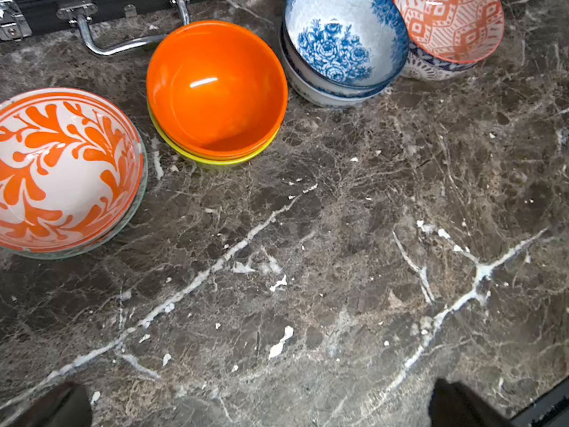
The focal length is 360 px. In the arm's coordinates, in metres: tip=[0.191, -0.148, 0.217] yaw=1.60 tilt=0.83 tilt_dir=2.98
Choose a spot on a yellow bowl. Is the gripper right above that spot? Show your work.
Yellow bowl: pixel (199, 160)
Where the gripper would land: (208, 356)
Gap right in the picture ≈ -0.016 m
Gap up in the picture ≈ 0.133 m
Picture right, in the arm's axes = (cos(yaw), sin(yaw)) = (cos(1.60), sin(1.60)) = (-0.029, 1.000)
Picture up, in the arm's axes = (-sin(yaw), cos(yaw)) = (-1.000, -0.029)
Move = gap right × picture right + gap up × picture up = -0.016 × (-0.029, 1.000) + 0.133 × (-1.000, -0.029) = (-0.133, -0.020) m
New position = tip + move = (0.191, -0.148) + (-0.133, -0.020) = (0.058, -0.168) m
Length of the move = √((-0.133)² + (-0.020)²) = 0.134 m
Lined up (within 0.02 m)? 0.134 ≥ 0.02, so no
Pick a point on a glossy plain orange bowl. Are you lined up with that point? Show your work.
Glossy plain orange bowl: pixel (217, 78)
Where the gripper would land: (208, 356)
Gap right in the picture ≈ -0.004 m
Gap up in the picture ≈ 0.215 m
Picture right, in the arm's axes = (cos(yaw), sin(yaw)) = (cos(1.60), sin(1.60)) = (-0.029, 1.000)
Picture up, in the arm's axes = (-sin(yaw), cos(yaw)) = (-1.000, -0.029)
Move = gap right × picture right + gap up × picture up = -0.004 × (-0.029, 1.000) + 0.215 × (-1.000, -0.029) = (-0.215, -0.010) m
New position = tip + move = (0.191, -0.148) + (-0.215, -0.010) = (-0.024, -0.158) m
Length of the move = √((-0.215)² + (-0.010)²) = 0.215 m
Lined up (within 0.02 m)? 0.215 ≥ 0.02, so no
